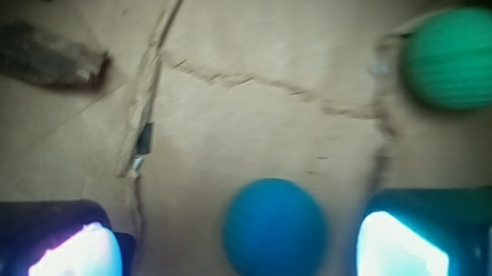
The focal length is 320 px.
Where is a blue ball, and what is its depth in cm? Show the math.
Pixel: (275, 226)
Edge pixels: (236, 197), (313, 273)
Apparent size = sqrt((313 - 236)^2 + (273 - 197)^2) = 108 px
Physical size ≈ 3.9 cm
Depth = focal length * physical size / apparent size = 320 * 3.9 / 108 = 11.6 cm
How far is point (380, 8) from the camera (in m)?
0.14
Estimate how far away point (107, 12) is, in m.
0.14
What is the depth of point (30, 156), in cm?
13.4
